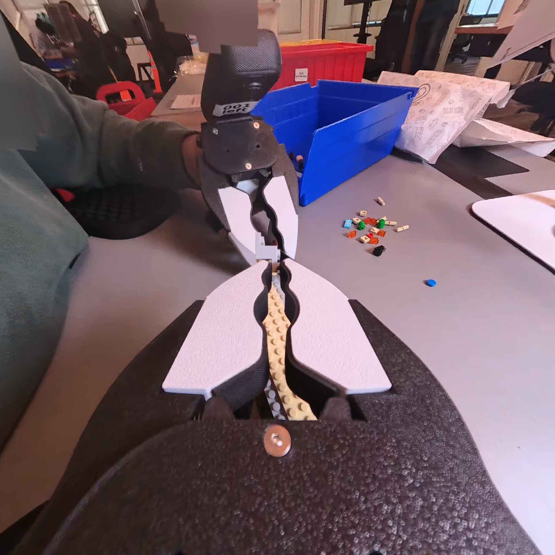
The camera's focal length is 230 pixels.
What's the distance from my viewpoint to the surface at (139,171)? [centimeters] Estimated at 32.6cm.
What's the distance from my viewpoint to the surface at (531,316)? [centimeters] Estimated at 20.5cm.
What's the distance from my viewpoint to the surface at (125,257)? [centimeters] Estimated at 28.5cm.
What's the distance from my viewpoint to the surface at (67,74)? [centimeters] Estimated at 294.6cm.
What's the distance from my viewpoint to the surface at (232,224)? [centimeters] Estimated at 21.8cm.
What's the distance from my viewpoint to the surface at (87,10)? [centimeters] Estimated at 344.9cm.
